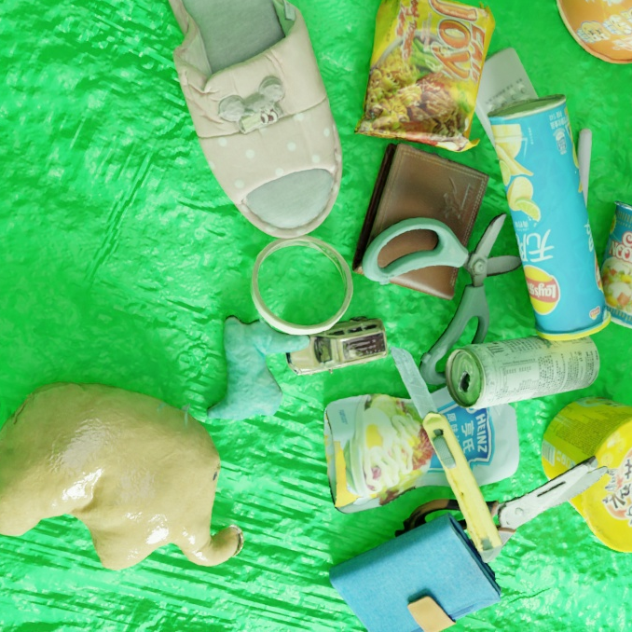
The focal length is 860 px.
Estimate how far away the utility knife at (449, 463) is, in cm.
77.3
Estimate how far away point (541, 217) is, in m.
0.733
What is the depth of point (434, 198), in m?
0.748
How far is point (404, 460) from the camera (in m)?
0.785
